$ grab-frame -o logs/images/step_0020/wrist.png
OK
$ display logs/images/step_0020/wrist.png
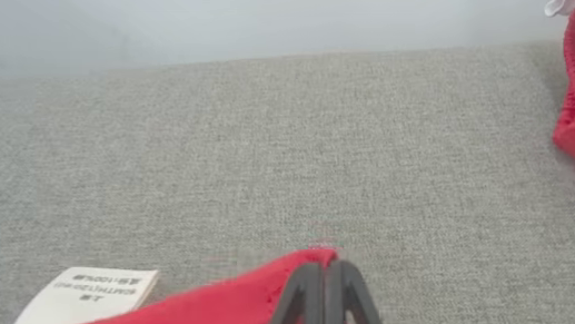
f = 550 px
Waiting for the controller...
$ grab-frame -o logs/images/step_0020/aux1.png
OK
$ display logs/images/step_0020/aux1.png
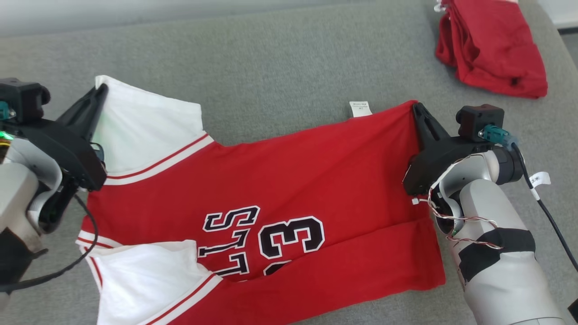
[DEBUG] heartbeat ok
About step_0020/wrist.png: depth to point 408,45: 18.1 inches
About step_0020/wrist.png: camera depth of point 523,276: 6.6 inches
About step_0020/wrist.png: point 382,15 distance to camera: 17.6 inches
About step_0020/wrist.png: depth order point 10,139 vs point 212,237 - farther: point 10,139
